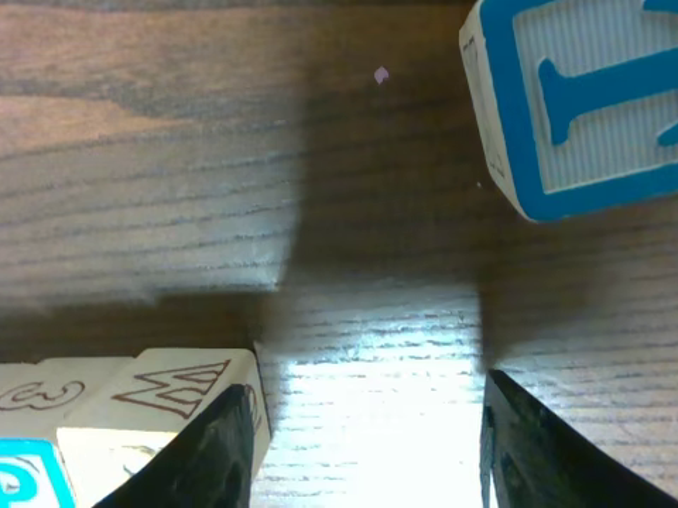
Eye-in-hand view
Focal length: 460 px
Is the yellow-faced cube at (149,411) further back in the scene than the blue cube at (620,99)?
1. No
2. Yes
2. Yes

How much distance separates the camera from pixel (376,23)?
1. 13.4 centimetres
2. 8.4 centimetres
2. 8.4 centimetres

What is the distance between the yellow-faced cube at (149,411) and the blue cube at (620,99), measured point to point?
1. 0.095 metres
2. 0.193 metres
1. 0.095 metres

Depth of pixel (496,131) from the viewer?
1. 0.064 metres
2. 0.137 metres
1. 0.064 metres

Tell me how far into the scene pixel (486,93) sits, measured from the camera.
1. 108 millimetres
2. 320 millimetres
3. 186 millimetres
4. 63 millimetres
4. 63 millimetres

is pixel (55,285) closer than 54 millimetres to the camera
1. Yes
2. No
2. No

